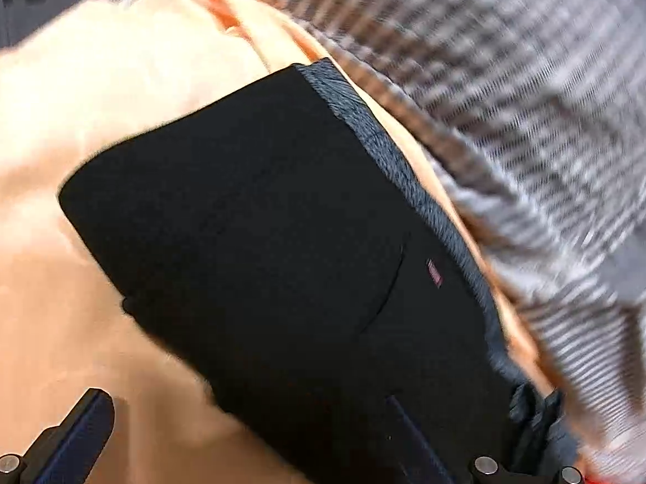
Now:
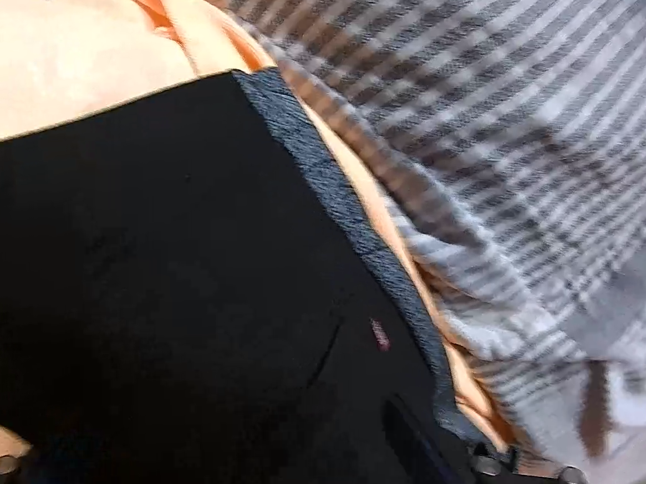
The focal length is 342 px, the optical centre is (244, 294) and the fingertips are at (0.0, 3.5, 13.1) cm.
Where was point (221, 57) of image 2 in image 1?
[286, 52]
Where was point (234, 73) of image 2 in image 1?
[297, 66]
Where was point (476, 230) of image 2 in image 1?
[508, 184]
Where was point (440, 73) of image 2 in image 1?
[465, 55]
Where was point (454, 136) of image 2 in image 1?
[482, 105]
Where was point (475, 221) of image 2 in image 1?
[507, 176]
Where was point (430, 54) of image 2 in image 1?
[455, 40]
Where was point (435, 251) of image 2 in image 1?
[476, 204]
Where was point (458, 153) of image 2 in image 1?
[487, 119]
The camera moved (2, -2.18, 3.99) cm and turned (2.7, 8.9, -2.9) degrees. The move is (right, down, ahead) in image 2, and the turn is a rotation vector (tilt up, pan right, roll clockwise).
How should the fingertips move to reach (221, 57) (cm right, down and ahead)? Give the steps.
Match in image 1: (286, 52)
Lens distortion: too large to triangulate
Depth by eye: about 16.3 cm
Right of the camera: about -1.3 cm
Down from the camera: about -13.7 cm
From the fingertips = (right, down, depth) - fingertips = (-1.3, -13.7, 16.3) - (0.0, 3.5, 13.1) = (-1.3, -17.2, 3.2) cm
Between the fingers? no
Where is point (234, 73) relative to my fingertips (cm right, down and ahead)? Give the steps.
Match in image 1: (297, 66)
Lens distortion: too large to triangulate
Depth by eye: about 16.7 cm
Right of the camera: about -0.5 cm
Down from the camera: about -12.7 cm
From the fingertips = (right, down, depth) - fingertips = (-0.5, -12.7, 16.7) - (0.0, 3.5, 13.1) = (-0.5, -16.2, 3.6) cm
Between the fingers? no
